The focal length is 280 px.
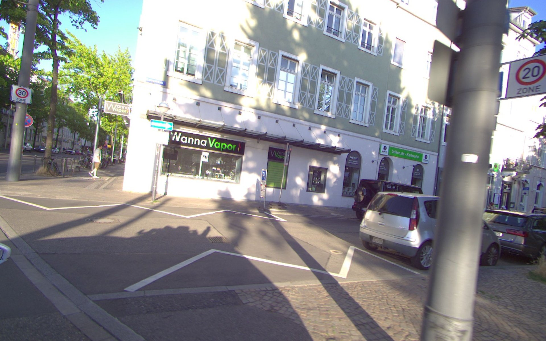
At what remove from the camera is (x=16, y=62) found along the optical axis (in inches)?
1162

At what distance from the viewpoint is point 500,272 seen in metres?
6.24

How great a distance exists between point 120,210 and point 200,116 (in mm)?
6211

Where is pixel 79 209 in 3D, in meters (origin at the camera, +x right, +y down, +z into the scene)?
(-5.36, 0.84, 7.73)

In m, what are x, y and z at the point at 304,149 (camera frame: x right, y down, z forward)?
(1.73, -1.58, 15.81)

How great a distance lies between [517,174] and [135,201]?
31.1m

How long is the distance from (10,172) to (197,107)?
1086cm

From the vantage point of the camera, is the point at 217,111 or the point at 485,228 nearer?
the point at 485,228

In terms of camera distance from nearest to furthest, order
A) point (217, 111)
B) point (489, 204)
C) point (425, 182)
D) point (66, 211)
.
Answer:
point (489, 204) → point (66, 211) → point (217, 111) → point (425, 182)

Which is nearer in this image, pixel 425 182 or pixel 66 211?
pixel 66 211

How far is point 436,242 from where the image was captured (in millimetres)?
5984

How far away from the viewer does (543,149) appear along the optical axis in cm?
2794

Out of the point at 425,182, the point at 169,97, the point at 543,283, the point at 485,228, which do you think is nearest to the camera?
the point at 485,228

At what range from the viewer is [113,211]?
818 cm

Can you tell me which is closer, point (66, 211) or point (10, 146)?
point (66, 211)

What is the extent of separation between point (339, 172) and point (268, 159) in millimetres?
4823

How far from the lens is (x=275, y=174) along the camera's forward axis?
1519 cm

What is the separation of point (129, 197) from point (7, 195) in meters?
3.37

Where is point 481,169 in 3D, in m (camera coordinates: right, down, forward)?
(1.47, -0.06, 1.98)

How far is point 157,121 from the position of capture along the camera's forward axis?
10570 millimetres

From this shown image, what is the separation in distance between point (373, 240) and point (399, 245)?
2.20ft

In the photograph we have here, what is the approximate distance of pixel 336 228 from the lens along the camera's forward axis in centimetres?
1017

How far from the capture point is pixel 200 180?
13.4 meters
